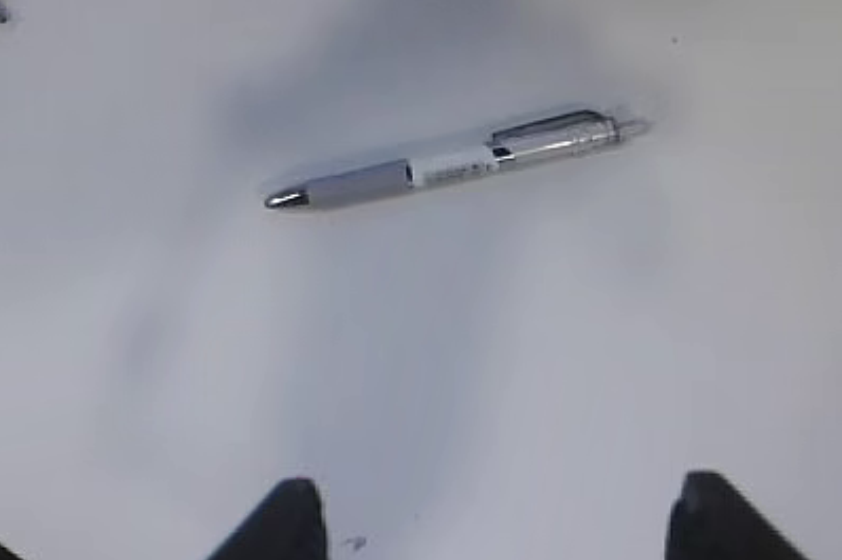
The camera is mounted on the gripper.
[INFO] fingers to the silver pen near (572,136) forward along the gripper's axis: 28.9 centimetres
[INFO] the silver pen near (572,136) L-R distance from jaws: 3.6 centimetres right
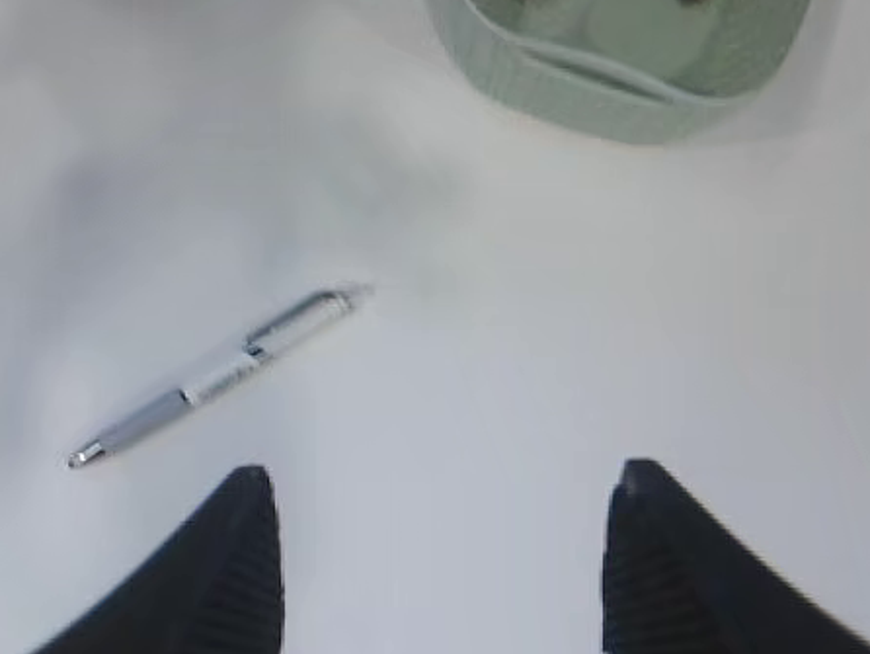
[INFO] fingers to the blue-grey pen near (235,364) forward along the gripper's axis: 27.7 centimetres
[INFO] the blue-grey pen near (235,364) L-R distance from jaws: 8.6 centimetres left
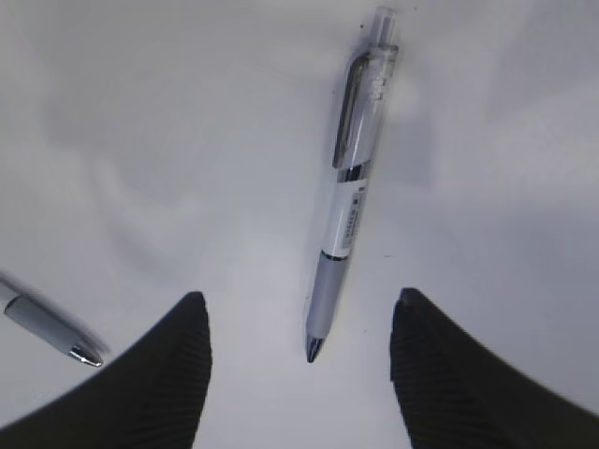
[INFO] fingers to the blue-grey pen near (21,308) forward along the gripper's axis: 9.8 centimetres
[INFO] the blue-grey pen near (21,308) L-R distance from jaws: 13.9 centimetres left
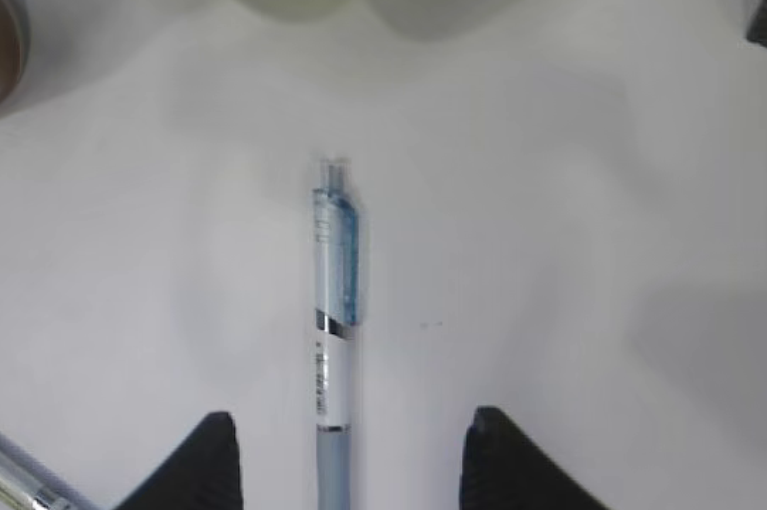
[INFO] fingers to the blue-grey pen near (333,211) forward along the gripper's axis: 13.7 centimetres
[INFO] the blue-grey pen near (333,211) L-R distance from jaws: 0.2 centimetres left
